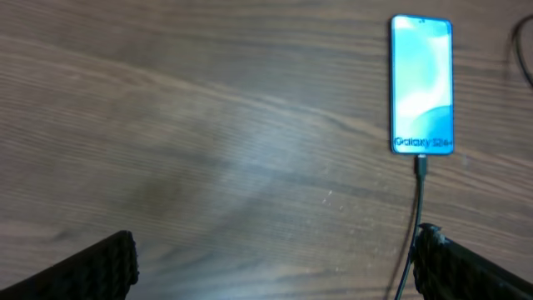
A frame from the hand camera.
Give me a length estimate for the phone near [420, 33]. Looks like 15.6 centimetres.
